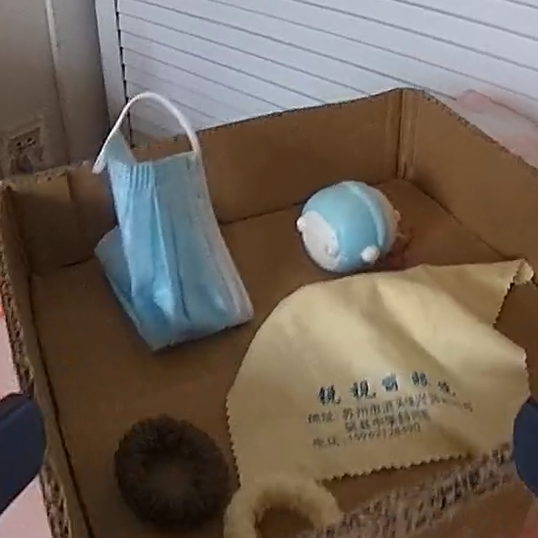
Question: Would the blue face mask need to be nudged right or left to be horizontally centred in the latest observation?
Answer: right

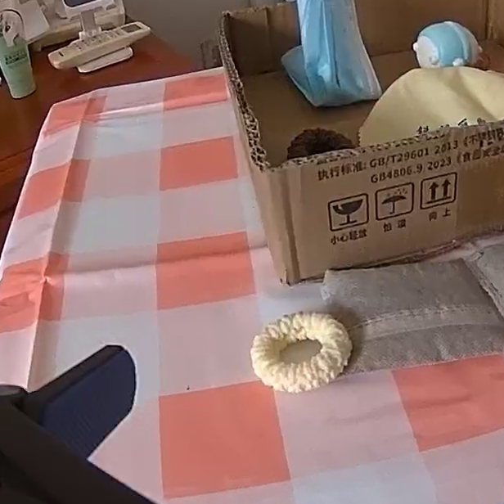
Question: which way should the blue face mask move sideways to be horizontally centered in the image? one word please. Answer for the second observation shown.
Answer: left

